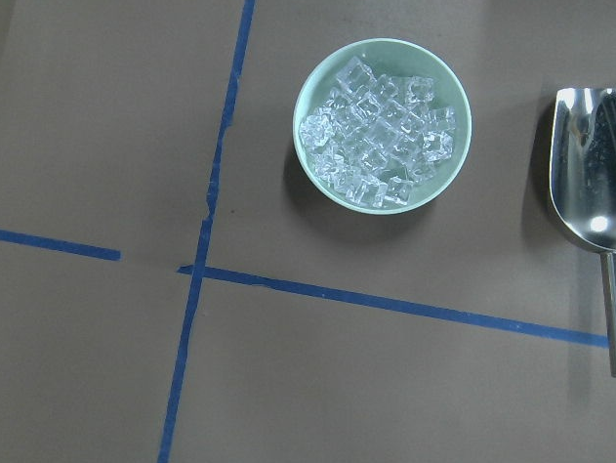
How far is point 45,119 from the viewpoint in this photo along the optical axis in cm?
41.2

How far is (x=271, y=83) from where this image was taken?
406mm

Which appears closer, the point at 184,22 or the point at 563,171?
the point at 563,171

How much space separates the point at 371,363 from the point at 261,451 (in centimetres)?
12.3

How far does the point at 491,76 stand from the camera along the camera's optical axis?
1.310ft

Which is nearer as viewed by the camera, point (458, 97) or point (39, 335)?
point (458, 97)

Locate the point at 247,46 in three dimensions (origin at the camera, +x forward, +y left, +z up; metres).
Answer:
(0.408, 0.055, 0.167)

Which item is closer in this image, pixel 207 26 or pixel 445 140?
pixel 445 140

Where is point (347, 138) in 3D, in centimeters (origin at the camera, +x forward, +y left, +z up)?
(36.6, -3.2, 7.6)

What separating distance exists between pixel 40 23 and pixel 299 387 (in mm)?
407

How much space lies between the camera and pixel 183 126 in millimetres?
407

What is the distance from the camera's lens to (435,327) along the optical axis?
1.289 ft

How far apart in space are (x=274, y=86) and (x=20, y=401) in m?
0.36

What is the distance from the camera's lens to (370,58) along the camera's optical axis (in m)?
0.36

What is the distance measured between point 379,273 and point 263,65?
8.40 inches

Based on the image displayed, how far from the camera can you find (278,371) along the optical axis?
396 millimetres

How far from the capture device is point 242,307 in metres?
0.40

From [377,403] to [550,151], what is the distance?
0.873 feet

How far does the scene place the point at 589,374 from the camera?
387 millimetres

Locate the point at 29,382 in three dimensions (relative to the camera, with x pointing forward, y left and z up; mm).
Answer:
(403, 249, -135)

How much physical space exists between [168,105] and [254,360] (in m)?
0.24
